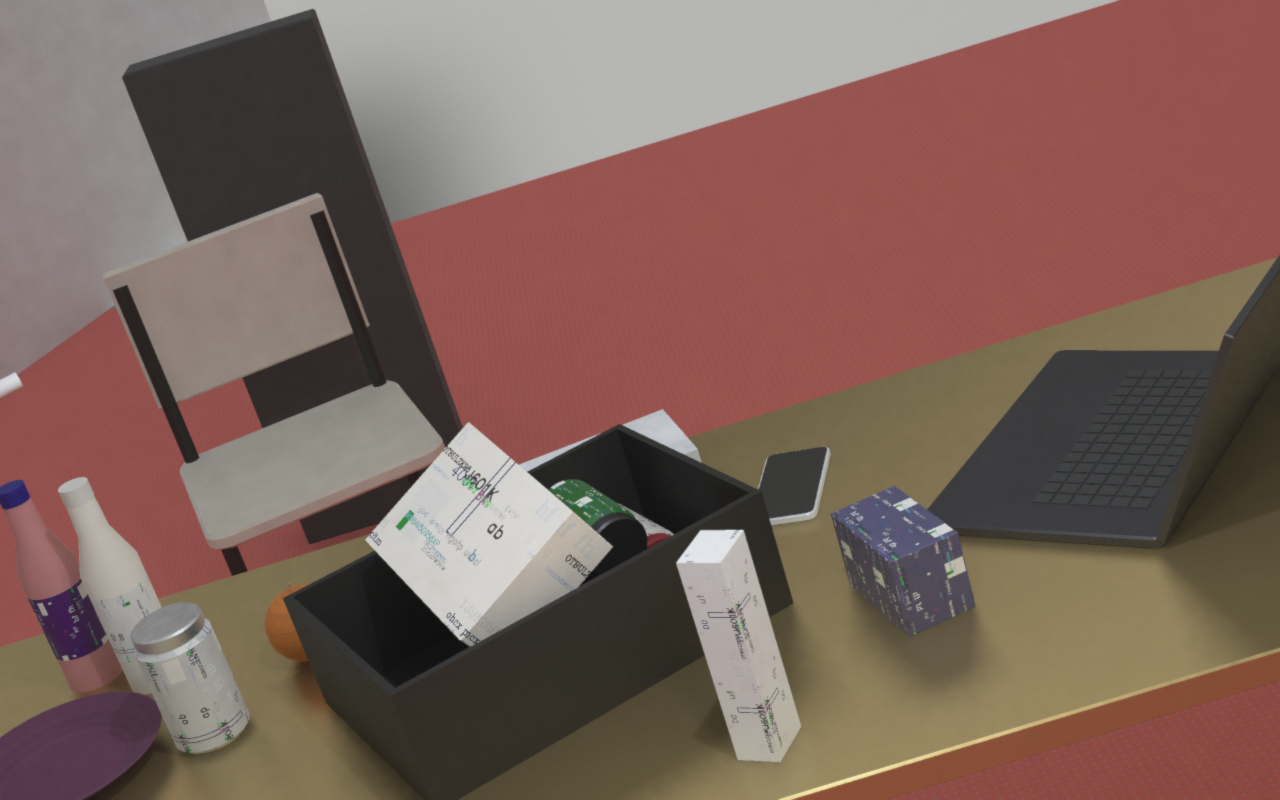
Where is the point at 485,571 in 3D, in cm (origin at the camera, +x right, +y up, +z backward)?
(-13.4, -14.8, -164.7)

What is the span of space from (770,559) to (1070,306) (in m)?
2.662

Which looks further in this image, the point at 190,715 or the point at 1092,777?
the point at 1092,777

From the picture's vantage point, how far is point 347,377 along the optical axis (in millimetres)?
4074

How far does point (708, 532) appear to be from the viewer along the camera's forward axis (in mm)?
1508

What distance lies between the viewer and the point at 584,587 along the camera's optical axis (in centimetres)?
163.5

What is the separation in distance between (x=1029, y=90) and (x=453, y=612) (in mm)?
4395

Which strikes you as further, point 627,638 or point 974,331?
point 974,331

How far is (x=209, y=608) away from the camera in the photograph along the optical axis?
6.834 feet

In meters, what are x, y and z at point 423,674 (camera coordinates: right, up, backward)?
(-0.179, -0.227, -1.578)

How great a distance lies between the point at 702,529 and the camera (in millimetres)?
1681

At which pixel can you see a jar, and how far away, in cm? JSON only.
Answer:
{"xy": [189, 678], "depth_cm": 176.7}

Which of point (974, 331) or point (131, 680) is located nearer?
point (131, 680)

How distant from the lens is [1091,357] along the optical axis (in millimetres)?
2007

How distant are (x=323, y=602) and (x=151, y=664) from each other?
16.6 centimetres

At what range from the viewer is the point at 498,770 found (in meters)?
1.630

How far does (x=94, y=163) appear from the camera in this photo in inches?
247.88

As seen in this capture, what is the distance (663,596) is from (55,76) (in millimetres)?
5029
